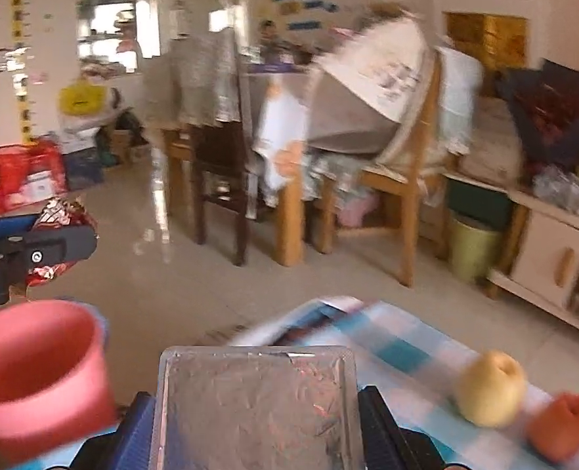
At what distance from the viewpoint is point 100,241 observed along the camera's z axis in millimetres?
1906

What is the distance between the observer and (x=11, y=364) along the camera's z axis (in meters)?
0.456

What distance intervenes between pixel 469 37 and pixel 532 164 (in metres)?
0.632

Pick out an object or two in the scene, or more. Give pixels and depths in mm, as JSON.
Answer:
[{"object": "flat silver foil pack", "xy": [257, 445], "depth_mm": 99}, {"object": "pink bin", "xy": [30, 376], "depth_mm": 482}]

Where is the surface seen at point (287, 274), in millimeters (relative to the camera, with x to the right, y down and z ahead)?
(-6, 157, 1575)

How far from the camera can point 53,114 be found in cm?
274.9

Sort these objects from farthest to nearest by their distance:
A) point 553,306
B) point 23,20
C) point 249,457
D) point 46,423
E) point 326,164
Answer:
point 23,20 → point 326,164 → point 553,306 → point 46,423 → point 249,457

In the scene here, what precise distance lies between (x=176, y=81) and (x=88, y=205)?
52.29 inches

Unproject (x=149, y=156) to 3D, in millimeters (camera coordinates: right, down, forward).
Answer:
(-1281, -756, 3544)

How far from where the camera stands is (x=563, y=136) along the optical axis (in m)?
1.097

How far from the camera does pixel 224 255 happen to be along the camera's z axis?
1724 millimetres

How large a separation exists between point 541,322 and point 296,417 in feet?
4.988

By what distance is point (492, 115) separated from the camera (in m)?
1.397

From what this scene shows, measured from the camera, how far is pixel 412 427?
0.365 m

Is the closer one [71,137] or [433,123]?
[433,123]

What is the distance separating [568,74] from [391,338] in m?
1.368

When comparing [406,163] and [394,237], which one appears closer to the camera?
[406,163]

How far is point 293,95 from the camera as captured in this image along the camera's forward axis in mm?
1360
